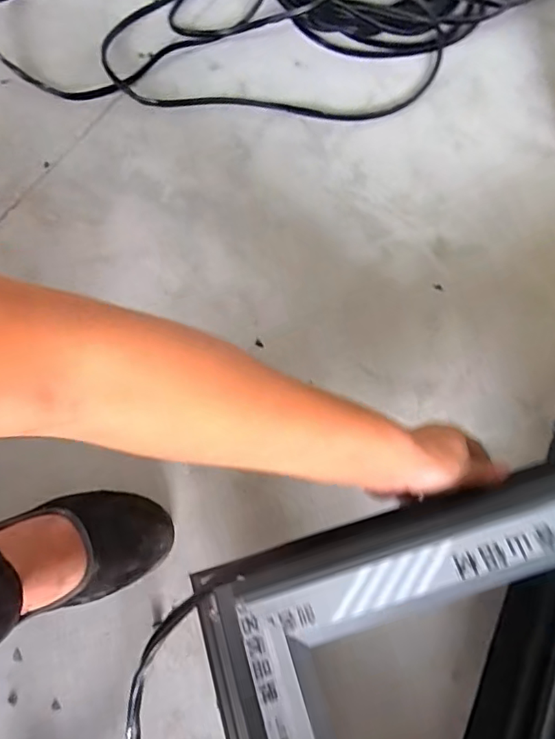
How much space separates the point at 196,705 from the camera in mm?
459

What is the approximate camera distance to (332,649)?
1.545ft

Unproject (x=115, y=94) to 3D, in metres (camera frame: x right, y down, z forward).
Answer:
(-0.235, -0.400, 0.761)

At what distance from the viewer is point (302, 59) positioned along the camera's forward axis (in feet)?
2.61

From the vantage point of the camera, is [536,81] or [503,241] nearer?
[503,241]

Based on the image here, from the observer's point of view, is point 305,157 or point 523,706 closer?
point 523,706

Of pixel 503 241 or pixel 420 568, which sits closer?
pixel 420 568

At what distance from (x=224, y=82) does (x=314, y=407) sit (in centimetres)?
63.0

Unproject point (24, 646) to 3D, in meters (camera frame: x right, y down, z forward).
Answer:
(-0.223, 0.243, 0.472)

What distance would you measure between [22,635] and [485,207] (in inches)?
26.72

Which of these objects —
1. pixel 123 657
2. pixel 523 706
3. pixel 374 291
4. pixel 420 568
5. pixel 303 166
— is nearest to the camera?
pixel 420 568

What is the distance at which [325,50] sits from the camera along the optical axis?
31.86 inches

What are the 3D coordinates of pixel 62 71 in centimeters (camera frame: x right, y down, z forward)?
(-34.0, -47.3, 82.5)

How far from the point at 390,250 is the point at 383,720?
1.573 ft

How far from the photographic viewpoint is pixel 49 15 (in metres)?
0.81

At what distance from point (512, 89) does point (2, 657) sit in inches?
35.54

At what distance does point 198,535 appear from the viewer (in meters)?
0.52

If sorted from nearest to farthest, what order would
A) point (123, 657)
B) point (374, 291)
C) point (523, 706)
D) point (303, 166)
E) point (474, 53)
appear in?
point (523, 706) → point (123, 657) → point (374, 291) → point (303, 166) → point (474, 53)

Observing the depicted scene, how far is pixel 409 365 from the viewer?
592 mm

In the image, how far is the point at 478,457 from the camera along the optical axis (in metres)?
0.44

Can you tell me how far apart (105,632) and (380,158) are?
63.2 centimetres

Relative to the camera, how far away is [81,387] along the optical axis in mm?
255

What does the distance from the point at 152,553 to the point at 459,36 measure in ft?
2.72
